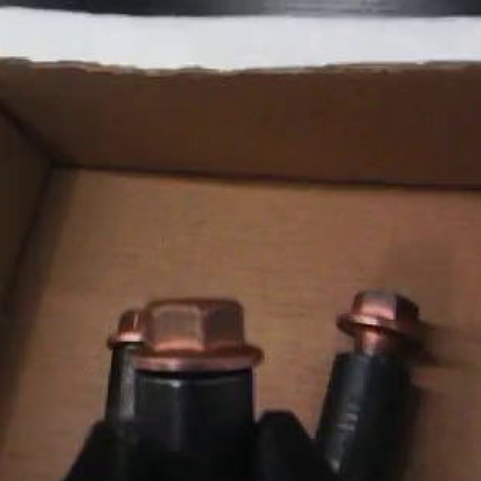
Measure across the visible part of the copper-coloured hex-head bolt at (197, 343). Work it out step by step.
Actual size ~ 1.1 cm
Edge pixels: (197, 298), (197, 372)
Size in pixels = 372 - 298 = 74 px
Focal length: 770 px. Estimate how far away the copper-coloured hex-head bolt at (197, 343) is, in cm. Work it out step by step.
Depth = focal length * actual size / size in pixels = 770 * 1.1 / 74 = 11.4 cm
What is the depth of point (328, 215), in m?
0.202
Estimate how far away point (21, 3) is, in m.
0.259
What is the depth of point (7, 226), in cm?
21.2
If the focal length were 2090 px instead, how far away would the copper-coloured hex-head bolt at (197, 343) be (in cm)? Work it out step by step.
Depth = focal length * actual size / size in pixels = 2090 * 1.1 / 74 = 31.1 cm
